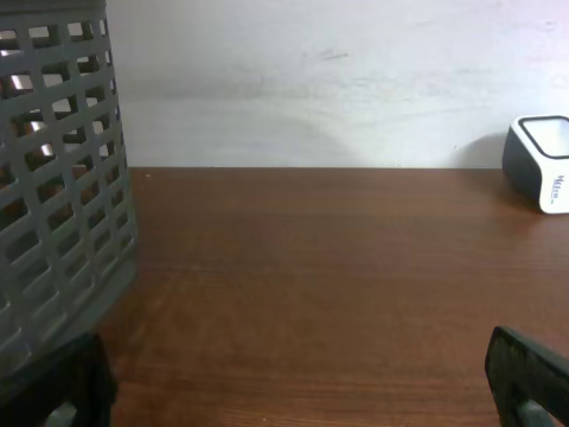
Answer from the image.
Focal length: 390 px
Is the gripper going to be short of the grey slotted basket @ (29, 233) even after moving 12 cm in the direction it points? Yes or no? Yes.
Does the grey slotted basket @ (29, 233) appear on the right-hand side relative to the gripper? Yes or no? No.
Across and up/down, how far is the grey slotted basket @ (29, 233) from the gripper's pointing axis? Left 18.8 cm and down 5.6 cm.
